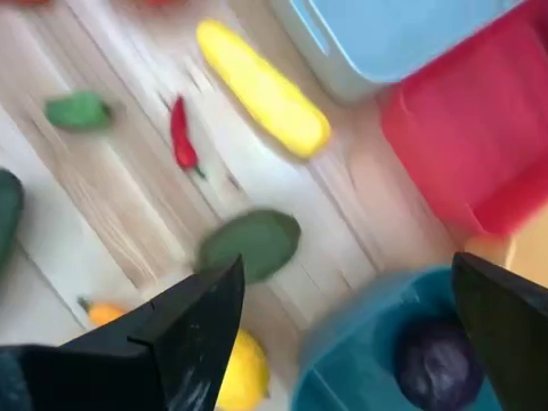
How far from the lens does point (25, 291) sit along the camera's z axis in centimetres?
27.7

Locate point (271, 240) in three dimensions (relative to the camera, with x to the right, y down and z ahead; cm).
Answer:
(-0.1, 2.3, 24.9)

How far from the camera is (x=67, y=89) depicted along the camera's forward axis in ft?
0.923

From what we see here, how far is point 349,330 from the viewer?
0.699 feet

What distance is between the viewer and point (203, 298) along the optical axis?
79 millimetres

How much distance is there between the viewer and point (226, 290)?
9.1 centimetres

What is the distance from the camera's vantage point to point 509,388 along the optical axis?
0.246 ft

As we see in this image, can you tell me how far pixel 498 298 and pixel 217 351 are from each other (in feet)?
0.213

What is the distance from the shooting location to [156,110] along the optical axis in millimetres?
285

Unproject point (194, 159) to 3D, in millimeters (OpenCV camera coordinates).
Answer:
(-57, -33, 277)

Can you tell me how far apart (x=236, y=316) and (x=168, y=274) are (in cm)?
19.5

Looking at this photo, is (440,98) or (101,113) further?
(440,98)

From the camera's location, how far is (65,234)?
279mm

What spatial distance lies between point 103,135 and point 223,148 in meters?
0.085

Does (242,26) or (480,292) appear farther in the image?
(242,26)

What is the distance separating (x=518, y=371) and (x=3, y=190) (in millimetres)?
285

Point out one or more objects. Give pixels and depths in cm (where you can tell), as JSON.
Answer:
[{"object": "dark purple round", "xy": [437, 364], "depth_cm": 24.2}, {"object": "teal basket", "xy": [367, 331]}]

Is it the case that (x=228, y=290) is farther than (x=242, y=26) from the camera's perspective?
No
